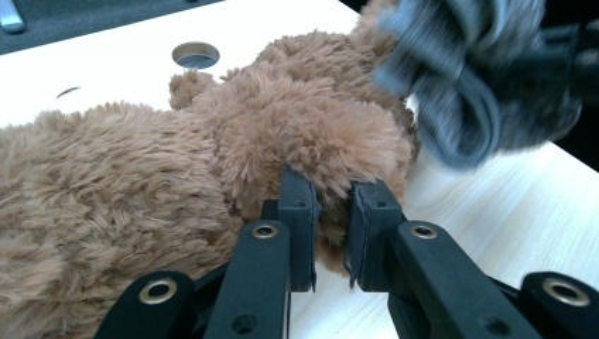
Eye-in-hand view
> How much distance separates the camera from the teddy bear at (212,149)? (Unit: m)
0.10 m
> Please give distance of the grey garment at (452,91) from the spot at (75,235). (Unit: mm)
176 mm
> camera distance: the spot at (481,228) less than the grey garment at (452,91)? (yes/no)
no
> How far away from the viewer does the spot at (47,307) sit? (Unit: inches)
3 in
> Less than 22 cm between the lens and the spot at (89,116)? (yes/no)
yes
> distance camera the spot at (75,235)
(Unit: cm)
9 cm
